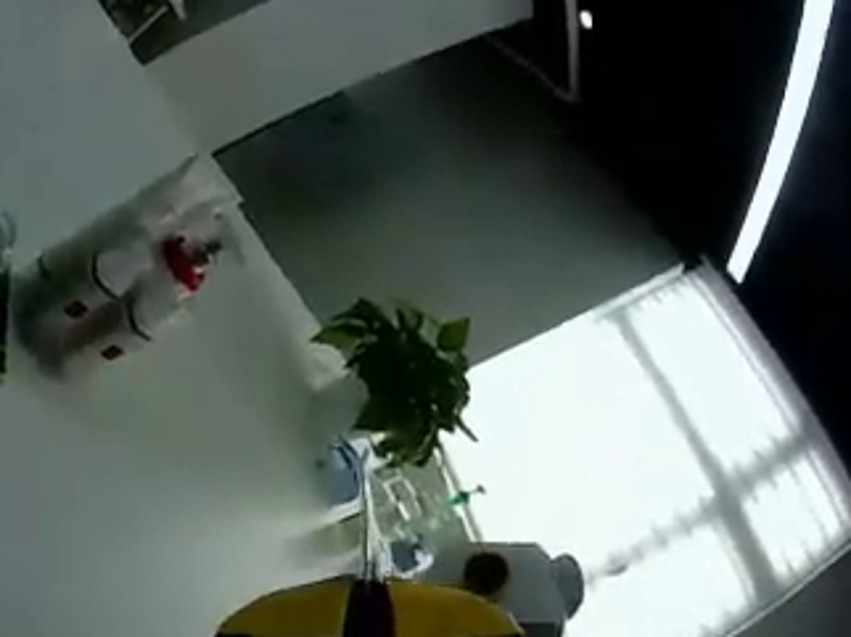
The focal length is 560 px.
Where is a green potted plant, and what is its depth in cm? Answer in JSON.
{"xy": [405, 355], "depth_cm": 117.7}
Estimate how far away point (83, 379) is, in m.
0.41
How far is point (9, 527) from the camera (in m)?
0.26
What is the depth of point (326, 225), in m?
3.27
